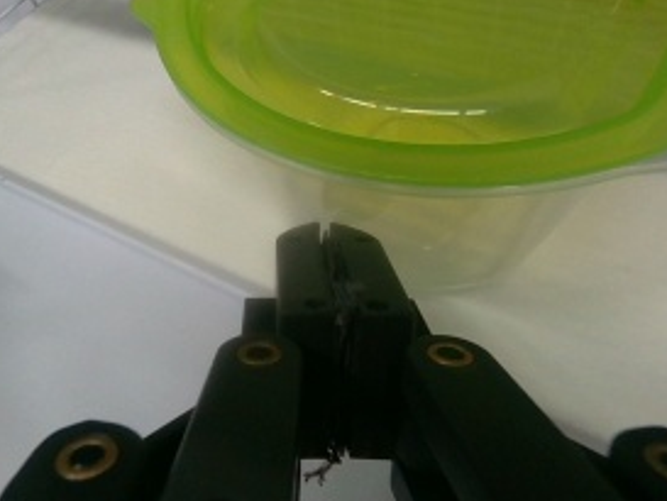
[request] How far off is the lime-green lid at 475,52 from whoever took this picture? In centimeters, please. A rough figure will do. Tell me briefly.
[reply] The range from the camera to the lime-green lid at 475,52 is 18 cm.
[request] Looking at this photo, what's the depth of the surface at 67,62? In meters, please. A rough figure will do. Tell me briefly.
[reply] Relative to the camera, the surface at 67,62 sits at a depth of 0.20 m.
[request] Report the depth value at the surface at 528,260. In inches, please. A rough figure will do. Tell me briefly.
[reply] From where the picture was taken, the surface at 528,260 is about 6 in away.
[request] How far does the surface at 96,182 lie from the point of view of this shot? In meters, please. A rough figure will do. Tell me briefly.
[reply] From the viewpoint of this photo, the surface at 96,182 is 0.16 m away.
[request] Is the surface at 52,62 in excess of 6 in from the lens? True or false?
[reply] True
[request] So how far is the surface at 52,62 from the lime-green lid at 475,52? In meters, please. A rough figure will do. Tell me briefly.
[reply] Going straight from the surface at 52,62 to the lime-green lid at 475,52 covers 0.16 m.
